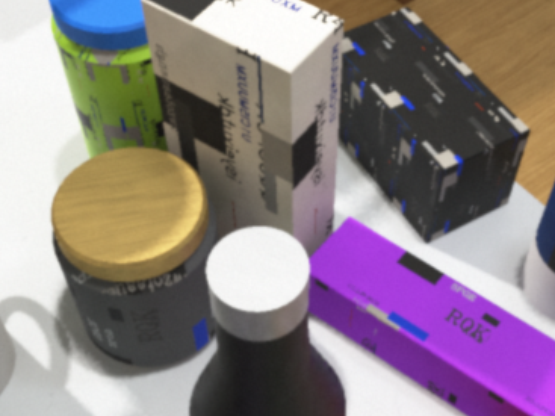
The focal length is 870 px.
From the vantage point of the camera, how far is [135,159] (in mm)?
458

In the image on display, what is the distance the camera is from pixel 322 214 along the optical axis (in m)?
0.491

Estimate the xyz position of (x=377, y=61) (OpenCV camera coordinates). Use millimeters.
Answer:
(62, -90, 545)

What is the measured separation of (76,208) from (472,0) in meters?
1.641

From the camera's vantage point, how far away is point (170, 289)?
0.435 meters

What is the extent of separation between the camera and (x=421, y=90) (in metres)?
0.529

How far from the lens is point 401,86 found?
20.90 inches

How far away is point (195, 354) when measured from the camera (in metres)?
0.498

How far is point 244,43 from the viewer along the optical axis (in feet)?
1.273

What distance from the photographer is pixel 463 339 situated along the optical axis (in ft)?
1.487

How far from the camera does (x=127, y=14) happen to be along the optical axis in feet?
1.487

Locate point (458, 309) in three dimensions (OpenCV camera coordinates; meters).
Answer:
(0.098, 0.055, 0.465)

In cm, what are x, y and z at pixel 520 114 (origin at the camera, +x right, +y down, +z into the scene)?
(47.8, -18.3, 171.2)
